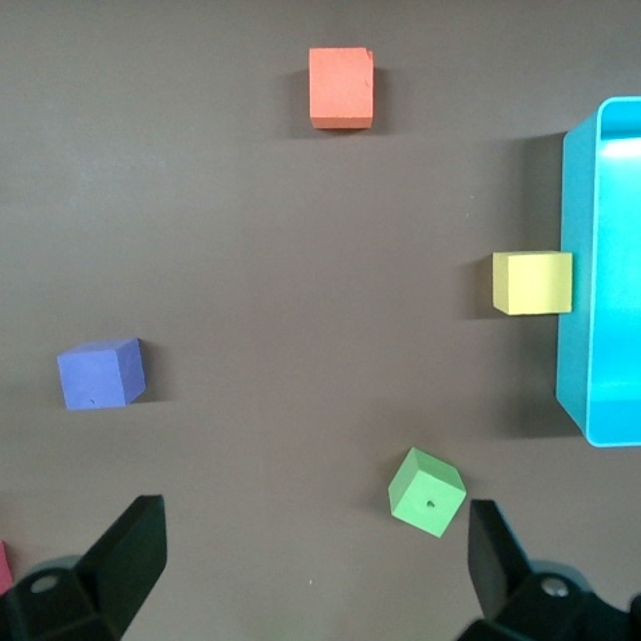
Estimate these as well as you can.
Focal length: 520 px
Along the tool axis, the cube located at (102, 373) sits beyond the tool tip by 0.36 metres.
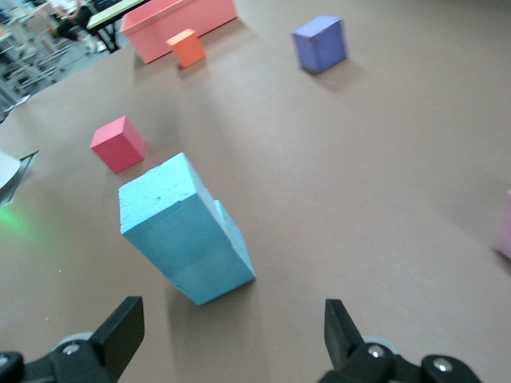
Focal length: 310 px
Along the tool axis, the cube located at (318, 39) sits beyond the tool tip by 0.33 metres.
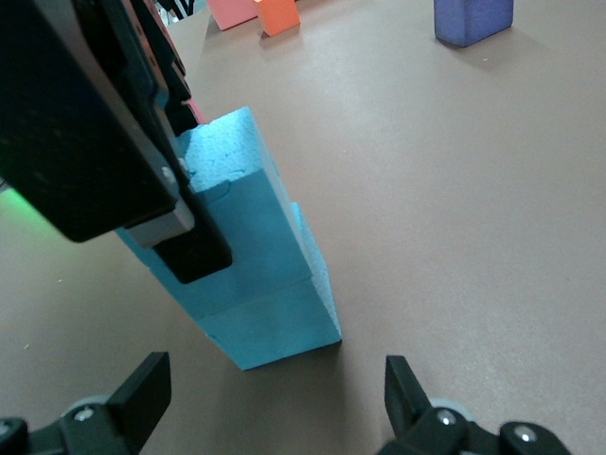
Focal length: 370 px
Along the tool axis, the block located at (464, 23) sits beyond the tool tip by 0.24 metres.
